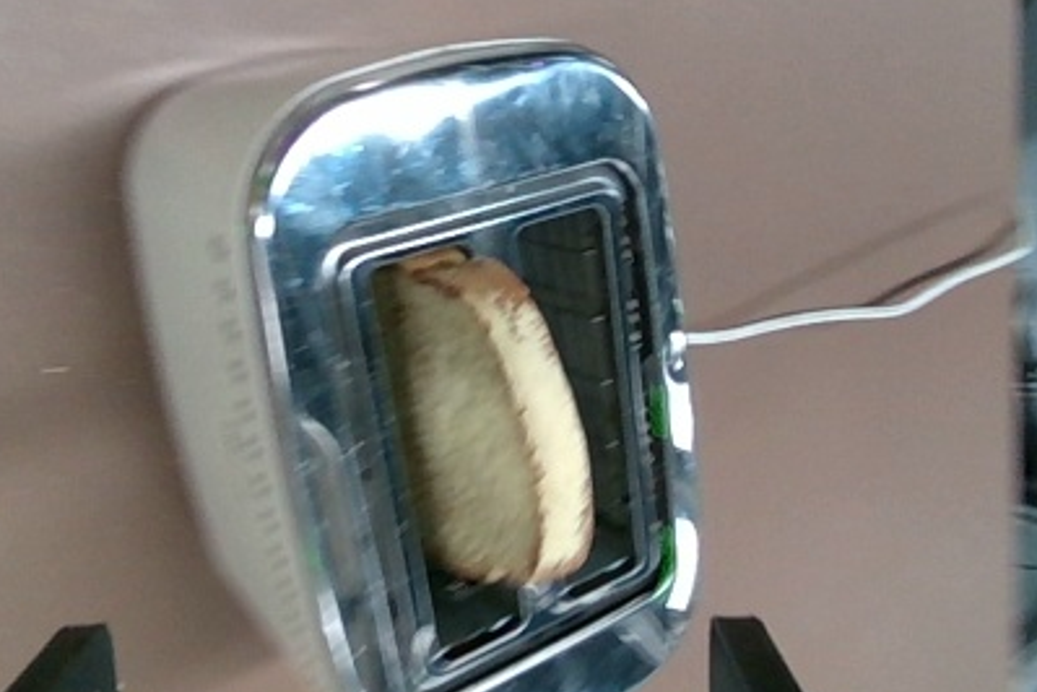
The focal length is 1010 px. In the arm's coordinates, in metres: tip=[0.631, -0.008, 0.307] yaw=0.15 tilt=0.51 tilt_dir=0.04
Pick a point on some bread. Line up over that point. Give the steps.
Bread: at (482, 414)
Spot straight below the gripper: (95, 308)
Offset right in the image ≈ 0.074 m
Offset up in the image ≈ -0.004 m
Image right, in the arm's axes = (cos(yaw), sin(yaw)) = (cos(0.15), sin(0.15)) = (0.989, 0.149)
Image up, in the arm's axes = (-sin(yaw), cos(yaw)) = (-0.149, 0.989)
Move = offset right · image right + offset up · image up = 0.074 · (0.989, 0.149) + (-0.004) · (-0.149, 0.989) = (0.074, 0.007) m
New position = tip + move = (0.631, -0.008) + (0.074, 0.007) = (0.705, -0.001) m
Length of the move = √(0.074² + 0.007²) = 0.074 m
Lined up to begin with (within 0.02 m)? 0.074 ≥ 0.02, so no
